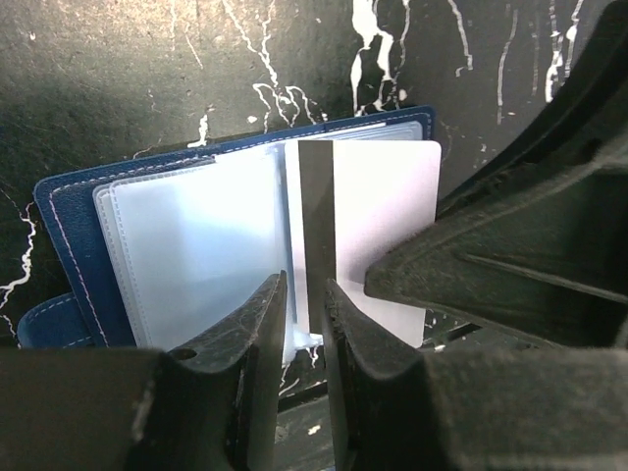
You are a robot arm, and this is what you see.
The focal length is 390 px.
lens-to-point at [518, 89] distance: 20.6 centimeters
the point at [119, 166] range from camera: 12.5 centimeters
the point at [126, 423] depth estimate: 3.0 centimeters
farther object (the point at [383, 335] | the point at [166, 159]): the point at [166, 159]
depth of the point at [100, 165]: 12.3 centimeters
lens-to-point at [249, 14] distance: 13.0 centimeters
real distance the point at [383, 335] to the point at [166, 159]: 9.2 centimeters
